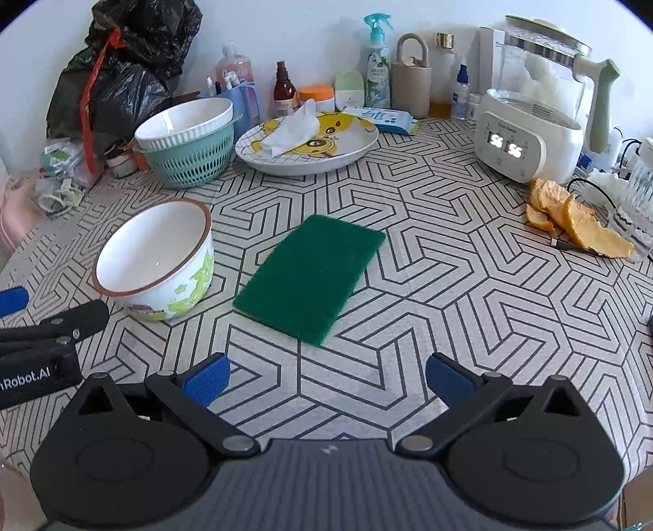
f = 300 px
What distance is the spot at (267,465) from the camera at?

49 mm

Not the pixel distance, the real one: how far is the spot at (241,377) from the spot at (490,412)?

177 mm

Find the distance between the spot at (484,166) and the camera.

386 mm

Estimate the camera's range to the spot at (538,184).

293 mm

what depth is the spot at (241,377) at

206 mm

